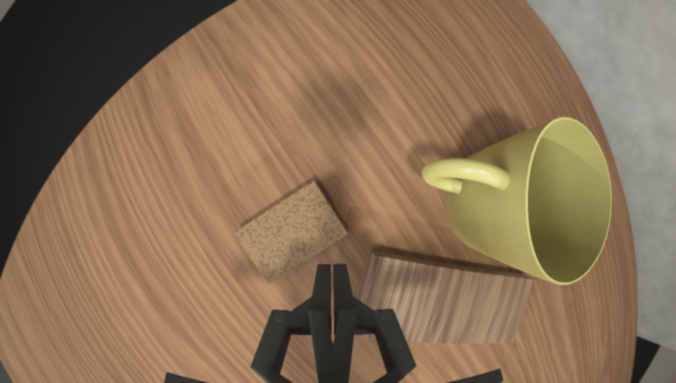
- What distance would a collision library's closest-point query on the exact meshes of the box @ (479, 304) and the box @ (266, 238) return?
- 2 centimetres
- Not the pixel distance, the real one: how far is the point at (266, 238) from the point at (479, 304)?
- 17 centimetres
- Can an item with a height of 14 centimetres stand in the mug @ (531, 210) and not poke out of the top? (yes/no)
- No
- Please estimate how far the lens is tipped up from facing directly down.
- 4 deg
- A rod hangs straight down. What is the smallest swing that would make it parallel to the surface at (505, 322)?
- 90 deg
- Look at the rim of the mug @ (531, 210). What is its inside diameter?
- 9 centimetres
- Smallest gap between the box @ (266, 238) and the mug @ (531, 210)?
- 6 centimetres
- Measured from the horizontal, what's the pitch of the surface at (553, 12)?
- 90 deg
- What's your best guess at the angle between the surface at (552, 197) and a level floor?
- 86 deg
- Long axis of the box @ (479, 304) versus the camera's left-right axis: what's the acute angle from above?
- 13 deg
